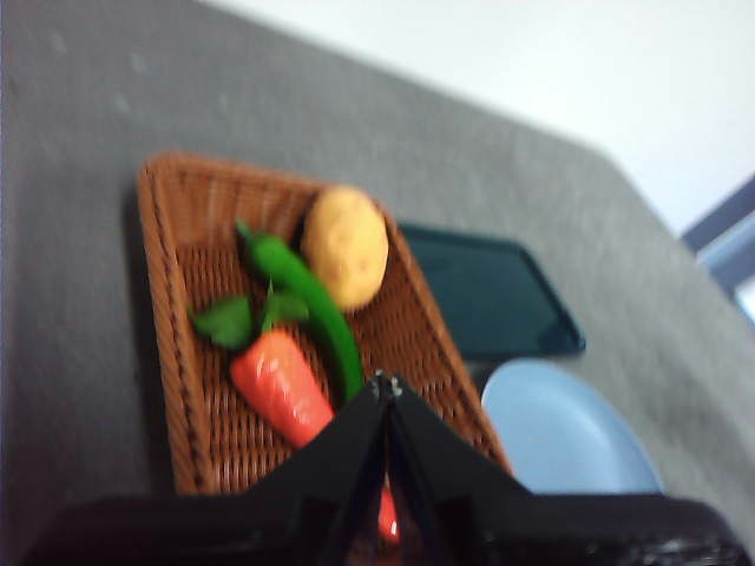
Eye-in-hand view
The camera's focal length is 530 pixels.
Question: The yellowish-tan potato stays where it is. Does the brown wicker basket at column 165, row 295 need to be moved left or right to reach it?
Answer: Right

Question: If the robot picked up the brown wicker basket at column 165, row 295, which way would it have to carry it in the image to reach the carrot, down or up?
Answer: Down

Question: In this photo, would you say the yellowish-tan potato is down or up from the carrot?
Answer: Up

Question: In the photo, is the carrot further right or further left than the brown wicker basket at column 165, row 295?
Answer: Right

